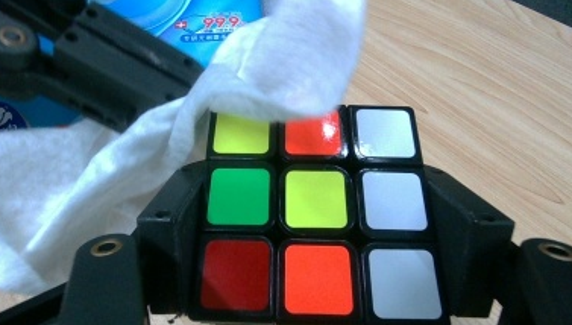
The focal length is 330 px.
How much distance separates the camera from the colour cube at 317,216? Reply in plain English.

I'd say 7.2 cm.

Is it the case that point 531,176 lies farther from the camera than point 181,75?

yes

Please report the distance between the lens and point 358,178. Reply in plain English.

Close to 7.8 cm.

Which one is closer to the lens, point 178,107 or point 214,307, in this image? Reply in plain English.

Point 214,307, by the look of it.

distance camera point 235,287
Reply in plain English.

It's 6.3 cm away.

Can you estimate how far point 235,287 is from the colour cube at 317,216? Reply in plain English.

My estimate is 2.3 cm.

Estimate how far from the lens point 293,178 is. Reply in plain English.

Point 293,178 sits about 7.7 cm away.

